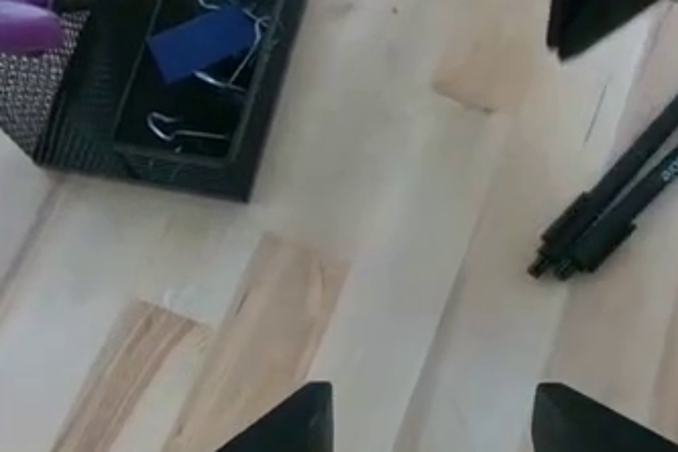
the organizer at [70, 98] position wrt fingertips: 14.9 centimeters to the left, 3.8 centimeters up, 21.2 centimeters forward
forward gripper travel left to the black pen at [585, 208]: 19.0 centimeters
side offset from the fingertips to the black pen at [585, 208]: 8.1 centimeters to the right
